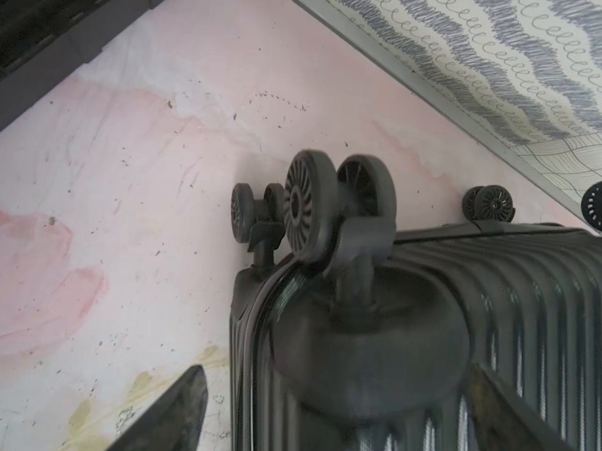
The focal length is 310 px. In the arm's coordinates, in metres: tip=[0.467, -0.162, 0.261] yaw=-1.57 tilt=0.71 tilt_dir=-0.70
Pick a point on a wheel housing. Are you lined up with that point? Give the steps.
Wheel housing: pixel (361, 349)
Where the gripper would land if lowered vertically: (278, 327)
Error right in the image ≈ 0.022 m
Error up in the image ≈ -0.001 m
Image right, in the arm's axes = (cos(yaw), sin(yaw)) = (cos(-1.57), sin(-1.57)) = (0.001, -1.000)
Image up, in the arm's axes = (-sin(yaw), cos(yaw)) = (1.000, 0.001)
Move = error right × image right + error up × image up = 0.022 × (0.001, -1.000) + (-0.001) × (1.000, 0.001) = (-0.001, -0.022) m
Target = tip + move = (0.467, -0.162) + (-0.001, -0.022) = (0.466, -0.184) m
Distance to move = √((-0.001)² + (-0.022)²) = 0.022 m
Lined up (within 0.02 m)? 0.022 ≥ 0.02, so no
